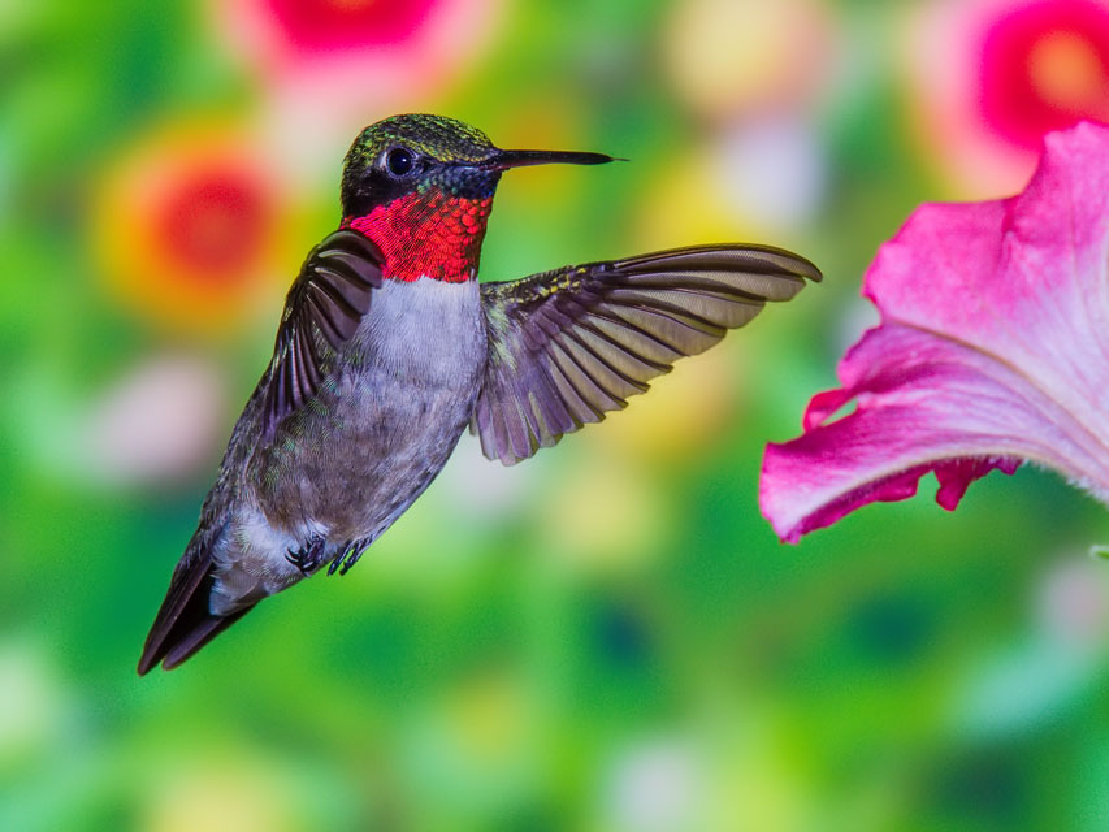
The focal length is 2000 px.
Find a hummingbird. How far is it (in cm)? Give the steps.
Position in the image: (432, 365)
Edges: (139, 663), (772, 247)
Apparent size = √((772 − 139)² + (663 − 247)²) = 757 px
Physical size ≈ 8.3 cm
Distance = focal length × physical size / apparent size = 2000 × 8.3 / 757 = 21.9 cm
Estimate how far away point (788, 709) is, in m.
0.270
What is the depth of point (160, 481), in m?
0.264
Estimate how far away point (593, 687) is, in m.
0.268
